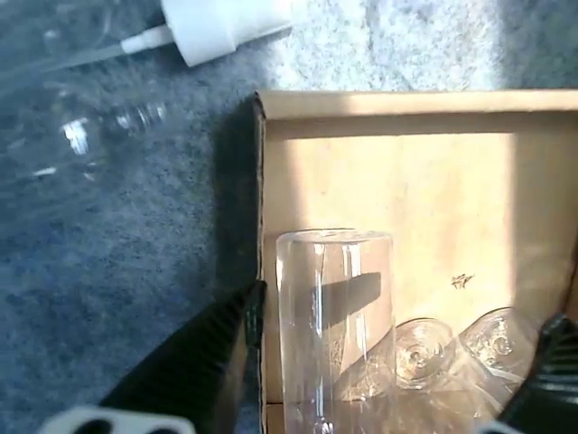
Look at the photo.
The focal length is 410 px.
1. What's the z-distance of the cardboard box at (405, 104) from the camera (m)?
0.12 meters.
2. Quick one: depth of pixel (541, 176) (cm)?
17 centimeters.
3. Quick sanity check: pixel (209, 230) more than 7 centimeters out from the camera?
Yes.
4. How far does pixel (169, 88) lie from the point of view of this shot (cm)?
14 centimeters.
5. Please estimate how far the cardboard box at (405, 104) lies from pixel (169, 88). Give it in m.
0.08 meters.
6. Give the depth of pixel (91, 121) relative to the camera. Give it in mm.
144 millimeters.
